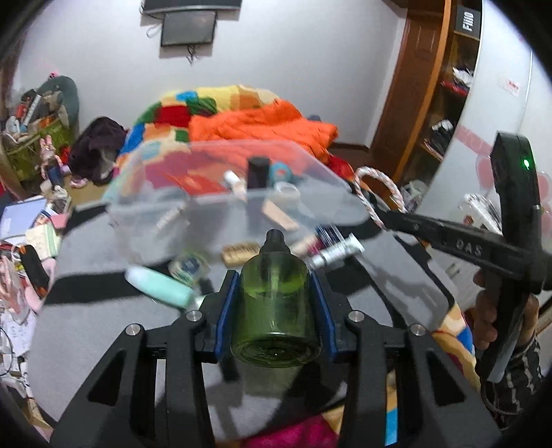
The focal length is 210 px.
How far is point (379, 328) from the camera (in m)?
0.06
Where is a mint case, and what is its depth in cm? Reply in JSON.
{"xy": [159, 288], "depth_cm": 16.5}
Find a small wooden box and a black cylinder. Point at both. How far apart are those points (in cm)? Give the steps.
Small wooden box: pixel (240, 252), depth ≈ 22.0 cm
Black cylinder: pixel (258, 172), depth ≈ 21.5 cm
Offset in the image plane ≈ 8.5 cm
Depth offset = 22.0 - 21.5 = 0.5 cm
Distance = √(offset in the image plane² + depth offset²) = √(8.5² + 0.5²) = 8.5 cm
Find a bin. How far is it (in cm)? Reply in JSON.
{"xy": [242, 207], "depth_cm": 19.9}
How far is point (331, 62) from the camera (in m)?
1.52
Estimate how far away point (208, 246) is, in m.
0.22
